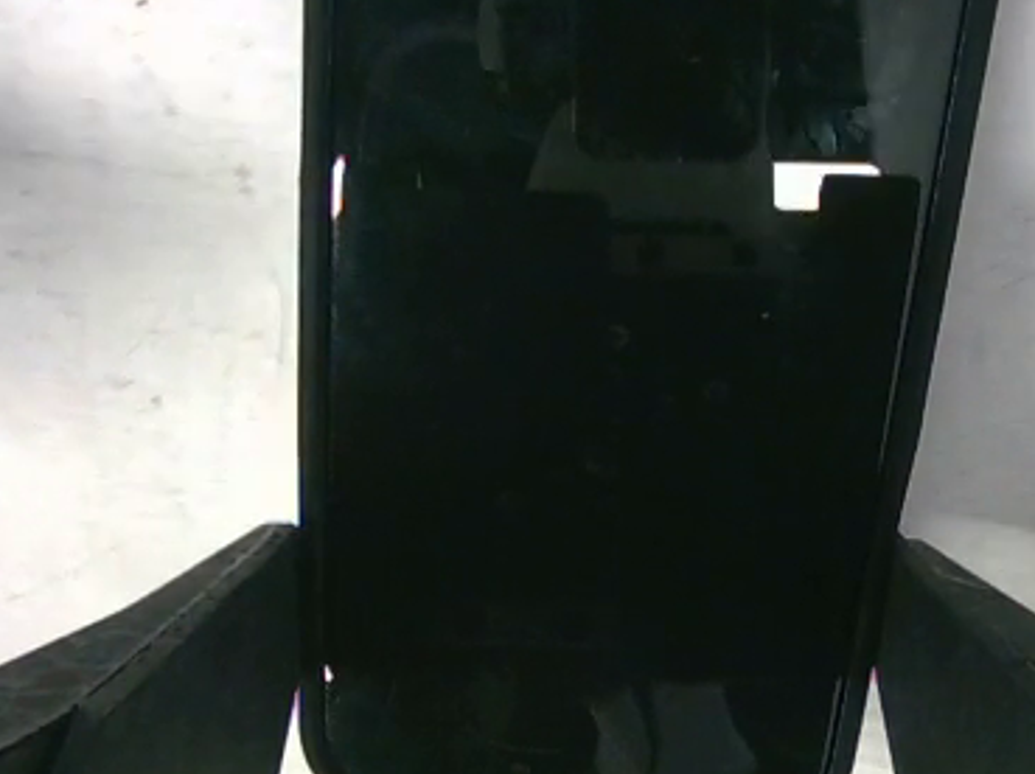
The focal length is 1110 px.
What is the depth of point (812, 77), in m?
0.121
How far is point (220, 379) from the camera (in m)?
0.201
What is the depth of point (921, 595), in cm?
12.5
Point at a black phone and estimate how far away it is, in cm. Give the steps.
Pixel: (654, 4)
Edge pixels: (305, 291), (941, 299)
Size in pixels = √((941 − 305)² + (299 − 291)²) = 636 px
Real size ≈ 7.5 cm
Distance from the camera = focal length × real size / size in pixels = 1110 × 7.5 / 636 = 13.1 cm
